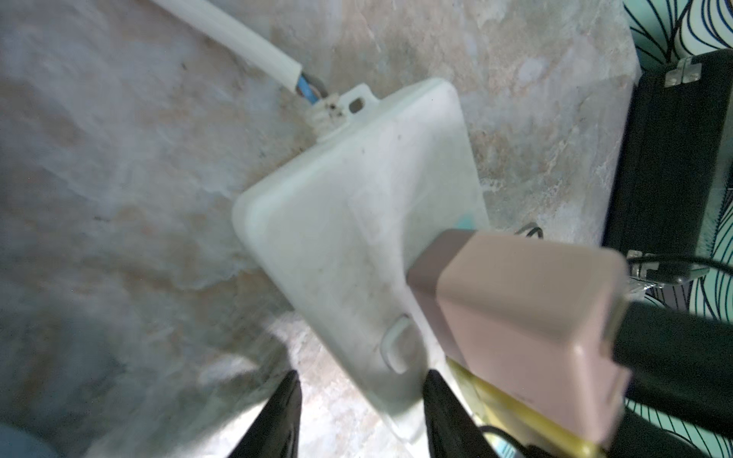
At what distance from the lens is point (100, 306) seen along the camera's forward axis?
6.6 centimetres

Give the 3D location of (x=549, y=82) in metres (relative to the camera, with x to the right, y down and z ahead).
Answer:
(0.132, -0.099, 0.180)

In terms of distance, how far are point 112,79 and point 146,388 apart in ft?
0.253

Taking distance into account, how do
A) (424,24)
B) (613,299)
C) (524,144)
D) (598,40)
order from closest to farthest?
(613,299) < (424,24) < (524,144) < (598,40)

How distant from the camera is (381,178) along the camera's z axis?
7.4 centimetres

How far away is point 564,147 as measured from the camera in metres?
0.206

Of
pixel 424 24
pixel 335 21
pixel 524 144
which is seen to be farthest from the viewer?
pixel 524 144

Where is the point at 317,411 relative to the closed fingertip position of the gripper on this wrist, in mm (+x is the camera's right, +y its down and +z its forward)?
(-19, 19, 11)

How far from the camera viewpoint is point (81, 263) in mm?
63

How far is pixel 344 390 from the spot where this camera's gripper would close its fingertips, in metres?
0.024

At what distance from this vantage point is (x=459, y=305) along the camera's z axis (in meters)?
0.067

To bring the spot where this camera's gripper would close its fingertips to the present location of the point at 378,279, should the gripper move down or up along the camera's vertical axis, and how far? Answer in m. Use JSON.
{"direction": "up", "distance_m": 0.037}

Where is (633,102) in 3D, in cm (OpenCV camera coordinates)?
(30.3, -13.6, 28.4)

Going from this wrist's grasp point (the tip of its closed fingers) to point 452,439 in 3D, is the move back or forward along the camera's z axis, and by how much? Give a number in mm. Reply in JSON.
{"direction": "back", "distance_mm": 30}

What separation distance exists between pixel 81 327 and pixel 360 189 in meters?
0.078

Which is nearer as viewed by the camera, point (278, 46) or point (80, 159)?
point (80, 159)

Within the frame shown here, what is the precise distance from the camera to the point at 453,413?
0.234 ft

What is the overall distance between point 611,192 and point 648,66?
13.8cm

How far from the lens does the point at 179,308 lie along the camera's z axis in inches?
2.96

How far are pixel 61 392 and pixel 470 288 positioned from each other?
10.6 centimetres

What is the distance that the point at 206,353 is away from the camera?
0.081m

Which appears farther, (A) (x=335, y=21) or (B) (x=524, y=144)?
(B) (x=524, y=144)

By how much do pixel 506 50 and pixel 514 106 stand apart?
0.099ft

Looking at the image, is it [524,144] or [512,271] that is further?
[524,144]

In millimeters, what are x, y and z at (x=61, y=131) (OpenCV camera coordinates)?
(-69, -22, 58)

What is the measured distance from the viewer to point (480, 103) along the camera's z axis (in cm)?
14.3

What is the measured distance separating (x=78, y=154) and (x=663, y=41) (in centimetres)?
48.5
